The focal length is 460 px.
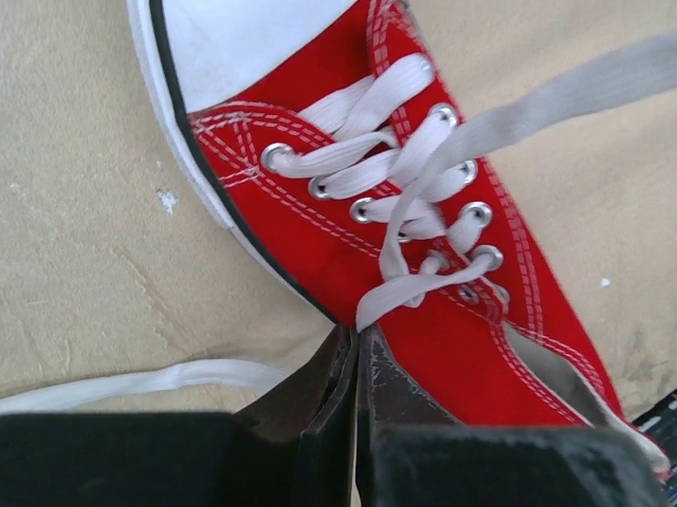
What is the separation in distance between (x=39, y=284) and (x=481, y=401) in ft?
0.535

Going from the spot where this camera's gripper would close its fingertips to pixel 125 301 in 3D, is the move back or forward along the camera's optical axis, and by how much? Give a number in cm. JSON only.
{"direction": "forward", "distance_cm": 2.0}

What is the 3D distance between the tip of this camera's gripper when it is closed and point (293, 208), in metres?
0.046

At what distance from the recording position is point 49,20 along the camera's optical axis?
146 mm

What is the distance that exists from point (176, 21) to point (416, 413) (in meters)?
0.110

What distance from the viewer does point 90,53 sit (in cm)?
15.0

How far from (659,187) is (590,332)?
8.5 cm

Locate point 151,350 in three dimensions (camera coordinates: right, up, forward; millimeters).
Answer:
(-68, -36, 174)

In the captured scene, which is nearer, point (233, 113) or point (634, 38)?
point (233, 113)

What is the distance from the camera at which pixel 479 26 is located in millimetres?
181

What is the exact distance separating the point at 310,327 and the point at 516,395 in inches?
3.43

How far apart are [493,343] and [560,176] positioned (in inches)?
3.59

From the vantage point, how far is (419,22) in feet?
0.571

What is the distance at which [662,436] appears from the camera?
260 mm

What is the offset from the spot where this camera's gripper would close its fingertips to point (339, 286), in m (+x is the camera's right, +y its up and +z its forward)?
(-0.007, 0.015, 0.009)

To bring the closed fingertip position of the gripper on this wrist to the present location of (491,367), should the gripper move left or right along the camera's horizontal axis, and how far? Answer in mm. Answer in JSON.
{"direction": "right", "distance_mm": 53}

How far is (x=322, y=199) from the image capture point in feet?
0.473

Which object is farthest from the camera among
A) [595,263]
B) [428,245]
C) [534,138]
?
[595,263]

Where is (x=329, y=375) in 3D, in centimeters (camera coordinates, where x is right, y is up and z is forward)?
(-0.2, -2.6, 9.8)

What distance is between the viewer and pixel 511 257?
0.142 metres

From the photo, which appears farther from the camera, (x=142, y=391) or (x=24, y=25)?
(x=142, y=391)

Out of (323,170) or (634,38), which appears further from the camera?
(634,38)

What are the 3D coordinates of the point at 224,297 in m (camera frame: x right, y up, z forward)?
(-0.042, -0.017, 0.177)

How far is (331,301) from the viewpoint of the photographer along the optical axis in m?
0.159

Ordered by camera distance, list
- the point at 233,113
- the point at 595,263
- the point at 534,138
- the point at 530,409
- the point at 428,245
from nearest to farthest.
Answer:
the point at 233,113 → the point at 428,245 → the point at 530,409 → the point at 534,138 → the point at 595,263

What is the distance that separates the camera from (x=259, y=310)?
0.181 m
